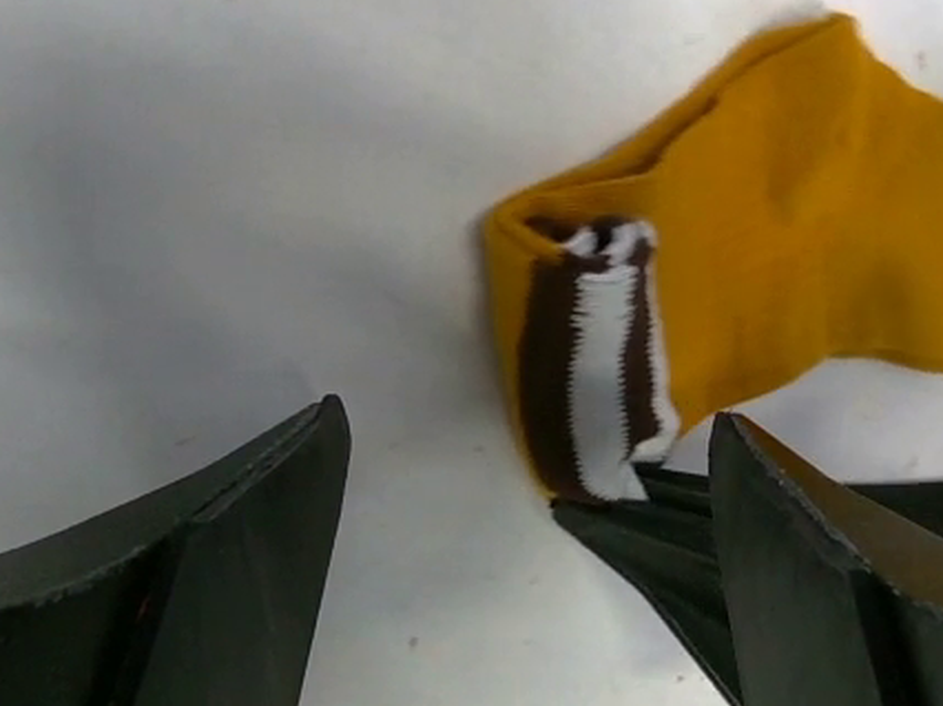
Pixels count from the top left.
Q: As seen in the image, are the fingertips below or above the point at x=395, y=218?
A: below
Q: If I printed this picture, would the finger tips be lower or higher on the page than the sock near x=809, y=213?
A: lower
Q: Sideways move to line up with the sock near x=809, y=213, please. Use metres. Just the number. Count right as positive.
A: 0.07
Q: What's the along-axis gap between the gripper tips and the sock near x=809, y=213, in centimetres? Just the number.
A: 9
